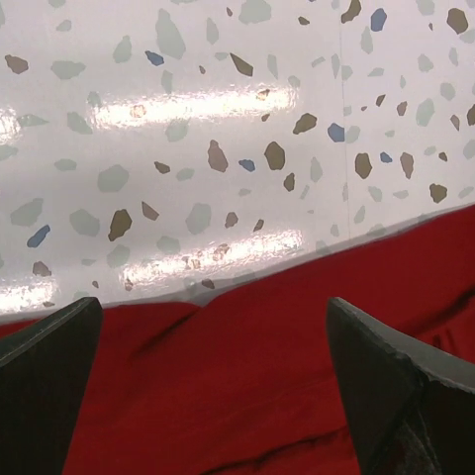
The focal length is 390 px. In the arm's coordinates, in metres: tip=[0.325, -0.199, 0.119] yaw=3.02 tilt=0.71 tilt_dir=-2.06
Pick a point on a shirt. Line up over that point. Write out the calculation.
Shirt: at (306, 336)
Spot straight below the gripper: (168, 249)
Offset right in the image ≈ 0.099 m
Offset up in the image ≈ -0.071 m
Image right, in the arm's axes = (cos(yaw), sin(yaw)) = (cos(3.02), sin(3.02)) = (-0.993, 0.121)
Image up, in the arm's axes = (-sin(yaw), cos(yaw)) = (-0.121, -0.993)
Move = offset right × image right + offset up × image up = 0.099 × (-0.993, 0.121) + (-0.071) × (-0.121, -0.993) = (-0.090, 0.082) m
Goal = tip + move = (0.325, -0.199) + (-0.090, 0.082) = (0.235, -0.117) m
Length of the move = √((-0.090)² + 0.082²) = 0.122 m
Lined up before moving (within 0.02 m)? 0.122 ≥ 0.02, so no
